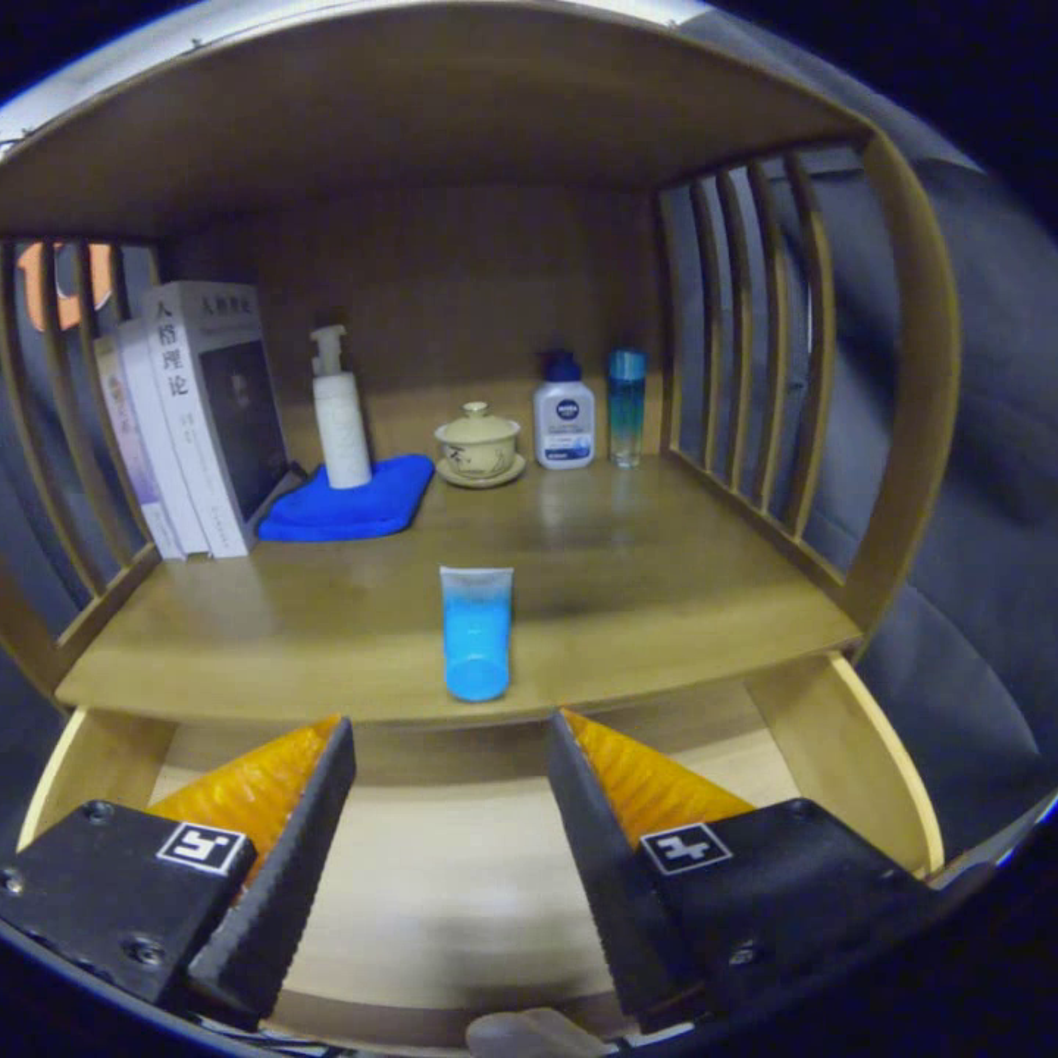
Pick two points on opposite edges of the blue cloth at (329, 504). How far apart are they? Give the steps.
Real span ≈ 14.3 cm
Endpoints: (268, 513), (424, 491)
Span in pixels = √((424 - 268)² + (513 - 491)²) = 158 px
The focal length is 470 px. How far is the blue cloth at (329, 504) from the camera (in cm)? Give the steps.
Distance from the camera = focal length · real span / span in pixels = 470 · 14.3 / 158 = 42.5 cm
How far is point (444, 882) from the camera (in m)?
0.20
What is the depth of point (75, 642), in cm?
24.6
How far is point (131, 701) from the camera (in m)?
0.21
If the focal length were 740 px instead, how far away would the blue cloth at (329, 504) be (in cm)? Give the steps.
Distance from the camera = focal length · real span / span in pixels = 740 · 14.3 / 158 = 67.0 cm
